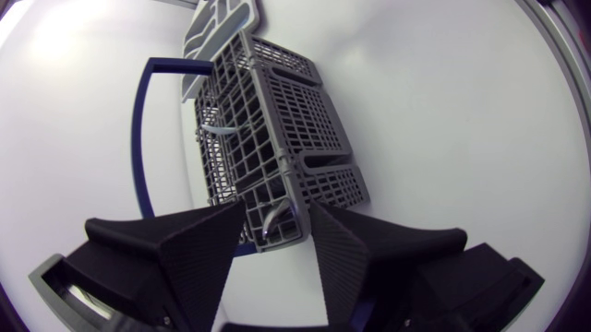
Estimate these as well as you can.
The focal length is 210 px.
To tow the blue handle toward the nearer side edge of the picture, do you pull it right?
=> no
Which side of centre, right or left, is the only one the blue handle is present in?
=> left
